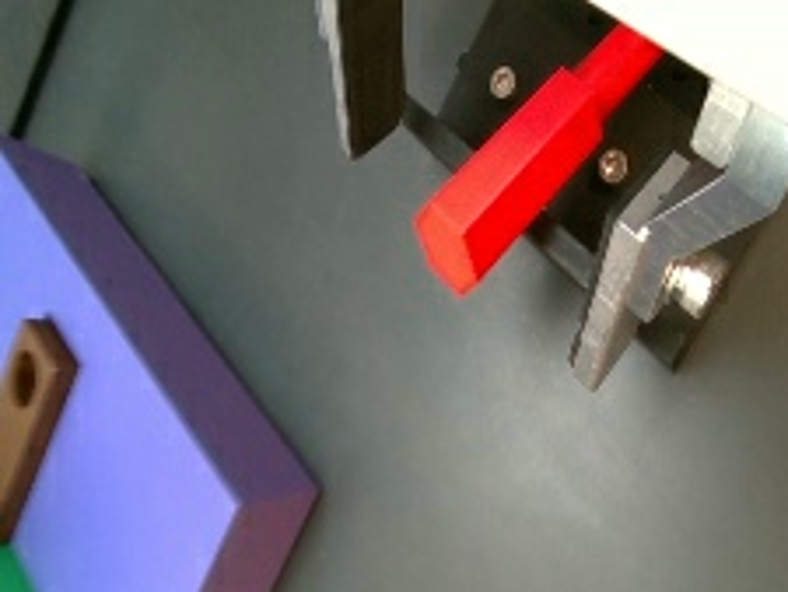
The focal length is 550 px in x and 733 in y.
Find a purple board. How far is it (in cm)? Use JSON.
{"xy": [162, 516], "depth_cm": 21.2}
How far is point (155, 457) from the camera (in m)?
0.216
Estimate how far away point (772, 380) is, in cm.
17.7
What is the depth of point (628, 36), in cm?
16.9
